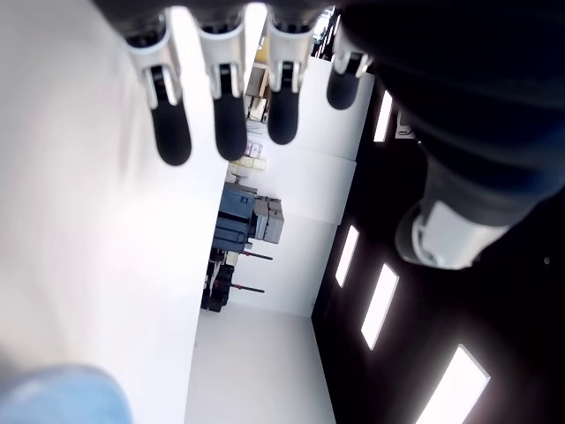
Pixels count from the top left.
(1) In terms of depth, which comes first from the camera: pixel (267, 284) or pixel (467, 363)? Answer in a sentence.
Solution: In the depth comparison of pixel (267, 284) and pixel (467, 363), the closer one is pixel (467, 363).
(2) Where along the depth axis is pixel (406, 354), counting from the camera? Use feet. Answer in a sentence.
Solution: Along the camera's viewing axis, pixel (406, 354) is 9.3 feet out.
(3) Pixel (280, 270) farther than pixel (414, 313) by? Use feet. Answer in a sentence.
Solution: Taking pixel (414, 313) as the reference, pixel (280, 270) is farther away by 5.0 feet.
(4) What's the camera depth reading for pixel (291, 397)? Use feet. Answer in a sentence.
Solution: The depth of pixel (291, 397) is 10.5 feet.
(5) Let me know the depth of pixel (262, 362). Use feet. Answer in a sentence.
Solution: The camera is separated from pixel (262, 362) by 11.6 feet.
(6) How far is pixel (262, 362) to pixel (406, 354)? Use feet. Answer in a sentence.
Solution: Taking depth into account, pixel (262, 362) and pixel (406, 354) are 4.8 feet apart.
